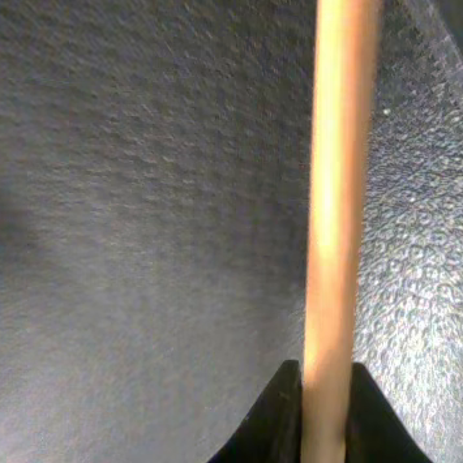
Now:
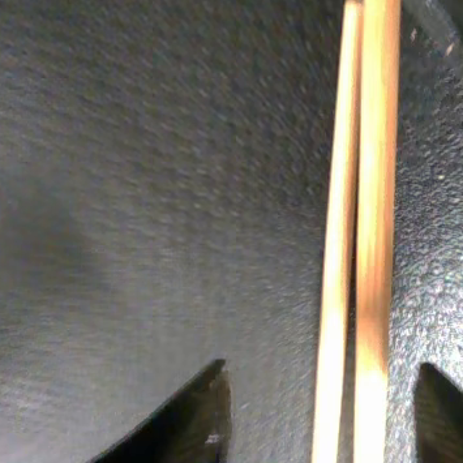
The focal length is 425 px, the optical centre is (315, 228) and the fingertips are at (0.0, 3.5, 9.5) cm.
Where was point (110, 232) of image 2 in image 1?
[54, 207]
